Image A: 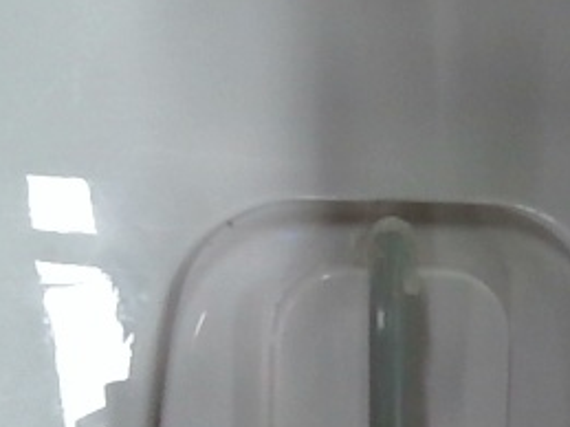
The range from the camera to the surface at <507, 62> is 20.0 cm.
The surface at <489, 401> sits 20.0 cm from the camera.
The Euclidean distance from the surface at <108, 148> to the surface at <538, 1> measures 10.6 cm.
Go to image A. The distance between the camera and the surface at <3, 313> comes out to 20.1 cm.
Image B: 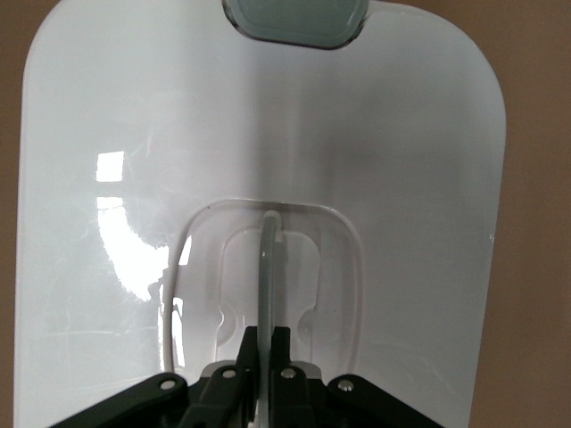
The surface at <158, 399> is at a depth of 10.3 cm.
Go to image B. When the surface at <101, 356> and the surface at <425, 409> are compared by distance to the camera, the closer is the surface at <101, 356>.
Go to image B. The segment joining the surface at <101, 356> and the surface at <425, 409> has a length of 20.0 cm.
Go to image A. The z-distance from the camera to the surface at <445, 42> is 20.0 cm.
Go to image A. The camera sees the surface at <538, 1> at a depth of 19.9 cm.
